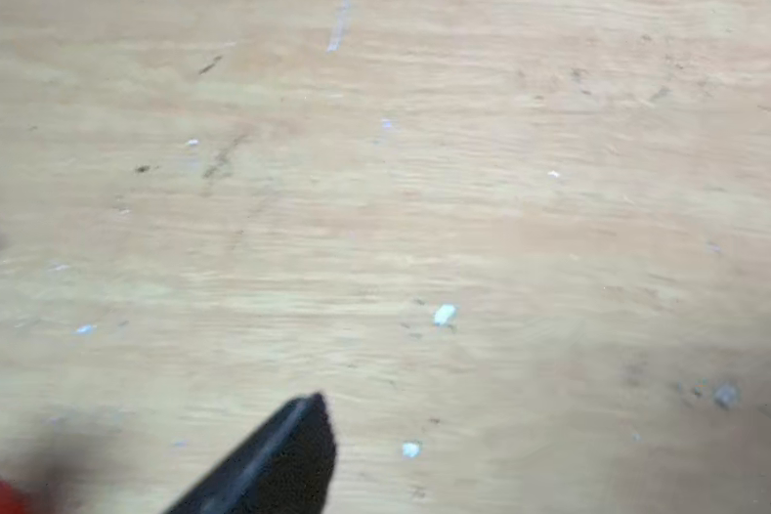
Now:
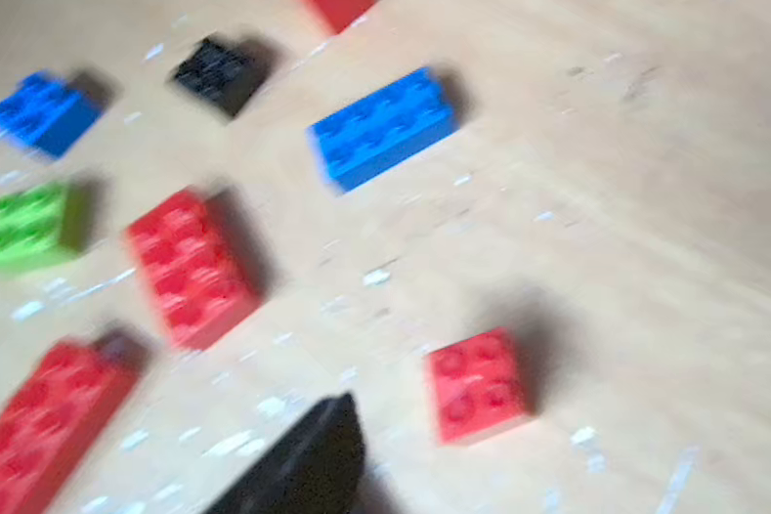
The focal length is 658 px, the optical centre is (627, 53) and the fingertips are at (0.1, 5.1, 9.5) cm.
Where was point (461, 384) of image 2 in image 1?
out of view
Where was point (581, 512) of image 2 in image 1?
out of view
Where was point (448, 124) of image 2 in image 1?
out of view
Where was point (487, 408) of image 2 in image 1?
out of view
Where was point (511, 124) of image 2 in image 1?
[45, 250]
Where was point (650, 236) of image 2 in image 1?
[230, 297]
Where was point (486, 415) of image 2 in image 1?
out of view
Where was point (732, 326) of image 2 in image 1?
[333, 350]
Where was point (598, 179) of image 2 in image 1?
[162, 265]
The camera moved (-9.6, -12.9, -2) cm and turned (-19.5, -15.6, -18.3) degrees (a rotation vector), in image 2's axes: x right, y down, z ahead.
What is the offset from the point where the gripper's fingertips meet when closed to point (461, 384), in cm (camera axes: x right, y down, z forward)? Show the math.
In image 1: out of view, so can't triangulate
Depth by eye ~ 25.5 cm
Right of the camera ~ -6.5 cm
Down from the camera ~ 12.0 cm
From the fingertips = (right, down, depth) - fingertips = (-6.5, 12.0, 25.5) - (0.1, 5.1, 9.5) = (-6.6, 6.9, 16.0) cm
Is that point where the fingertips would close? no
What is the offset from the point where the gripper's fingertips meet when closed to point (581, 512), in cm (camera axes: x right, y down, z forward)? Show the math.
In image 1: out of view, so can't triangulate
Depth by eye ~ 26.5 cm
Right of the camera ~ -1.9 cm
Down from the camera ~ 17.3 cm
From the fingertips = (right, down, depth) - fingertips = (-1.9, 17.3, 26.5) - (0.1, 5.1, 9.5) = (-2.0, 12.2, 17.0) cm
Is that point where the fingertips would close? no
